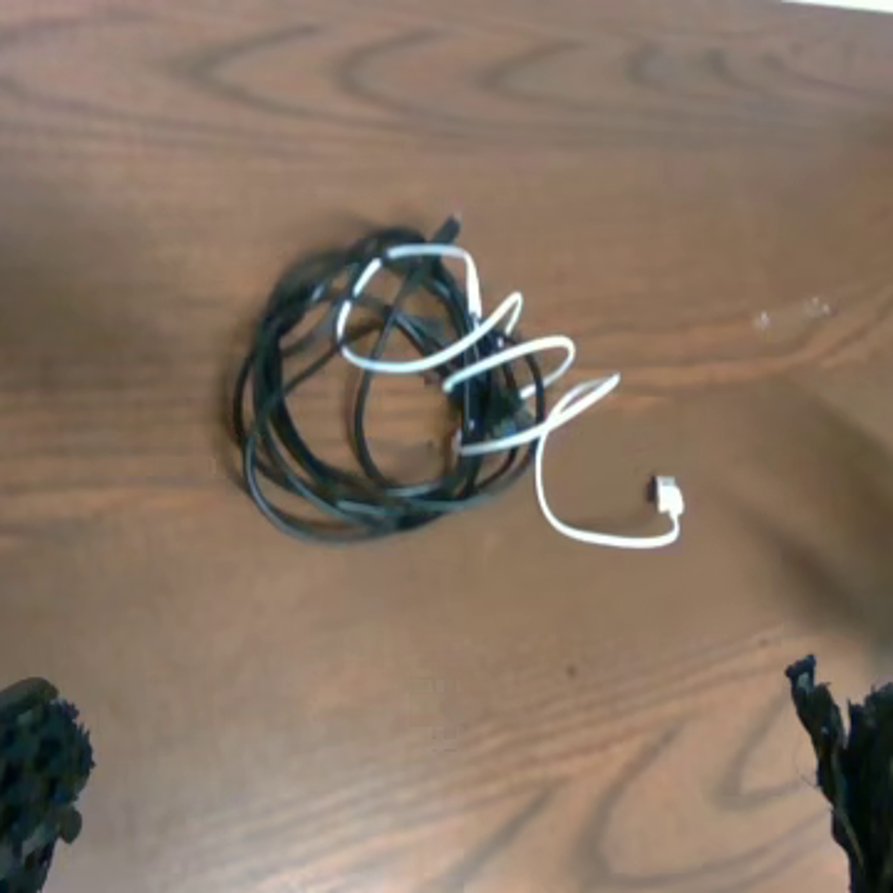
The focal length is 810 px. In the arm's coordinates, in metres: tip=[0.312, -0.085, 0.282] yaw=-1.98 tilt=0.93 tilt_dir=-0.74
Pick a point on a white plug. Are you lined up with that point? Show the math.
White plug: at (666, 487)
Spot straight below the gripper: (193, 773)
Error right in the picture ≈ 0.247 m
Error up in the picture ≈ 0.163 m
Picture right, in the arm's axes = (cos(yaw), sin(yaw)) = (cos(-1.98), sin(-1.98)) = (-0.398, -0.917)
Picture up, in the arm's axes = (-sin(yaw), cos(yaw)) = (0.917, -0.398)
Move = error right × picture right + error up × picture up = 0.247 × (-0.398, -0.917) + 0.163 × (0.917, -0.398) = (0.051, -0.291) m
Target = tip + move = (0.312, -0.085) + (0.051, -0.291) = (0.363, -0.376) m
Distance to move = √(0.051² + (-0.291)²) = 0.295 m
Lined up (within 0.02 m)? 0.295 ≥ 0.02, so no
